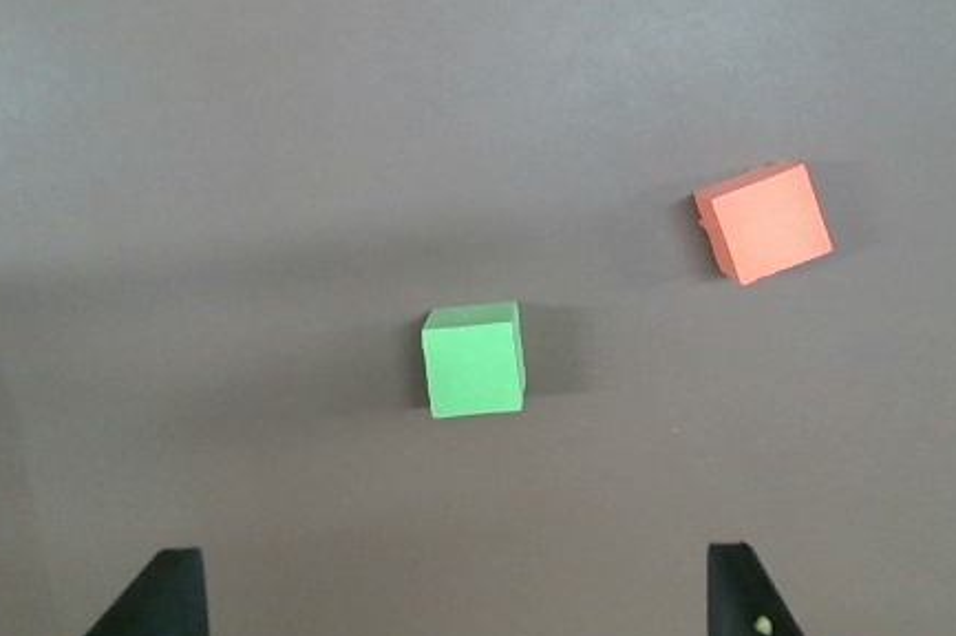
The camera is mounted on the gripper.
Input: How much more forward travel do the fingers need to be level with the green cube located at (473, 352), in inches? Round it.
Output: 15
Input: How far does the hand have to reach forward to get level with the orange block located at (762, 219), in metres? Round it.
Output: 0.37
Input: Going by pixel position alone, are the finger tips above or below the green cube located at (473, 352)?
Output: below
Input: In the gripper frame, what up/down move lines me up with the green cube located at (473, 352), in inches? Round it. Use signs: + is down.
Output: 2
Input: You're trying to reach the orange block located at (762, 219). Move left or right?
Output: right
